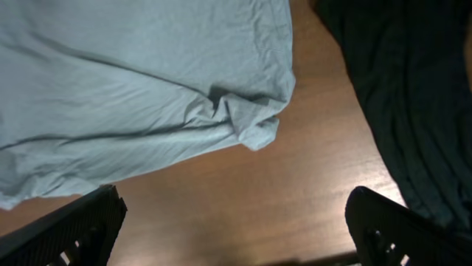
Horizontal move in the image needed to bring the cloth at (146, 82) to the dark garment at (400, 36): right.
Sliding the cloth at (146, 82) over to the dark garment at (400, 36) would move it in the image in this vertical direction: up.
